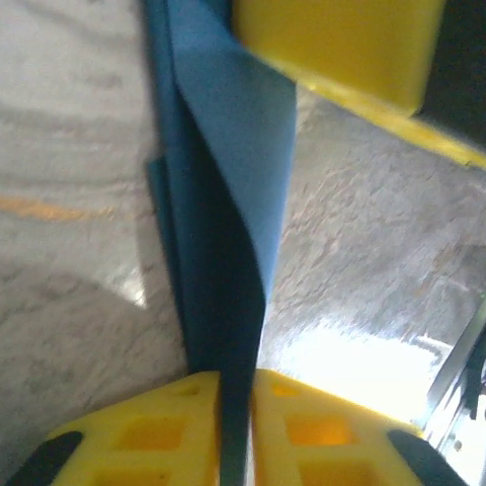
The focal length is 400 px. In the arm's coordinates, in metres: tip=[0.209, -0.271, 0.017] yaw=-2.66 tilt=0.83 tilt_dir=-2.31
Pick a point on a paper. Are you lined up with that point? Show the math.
Paper: at (228, 203)
Going straight down, the gripper lands at: (214, 382)
Error right in the image ≈ 0.000 m
Error up in the image ≈ 0.044 m
Image right, in the arm's axes = (cos(yaw), sin(yaw)) = (cos(-2.66), sin(-2.66)) = (-0.886, -0.463)
Image up, in the arm's axes = (-sin(yaw), cos(yaw)) = (0.463, -0.886)
Move = error right × image right + error up × image up = 0.000 × (-0.886, -0.463) + 0.044 × (0.463, -0.886) = (0.020, -0.039) m
Target = tip + move = (0.209, -0.271) + (0.020, -0.039) = (0.229, -0.310) m
Distance to move = √(0.020² + (-0.039)²) = 0.044 m
Lined up (within 0.02 m)? 0.044 ≥ 0.02, so no
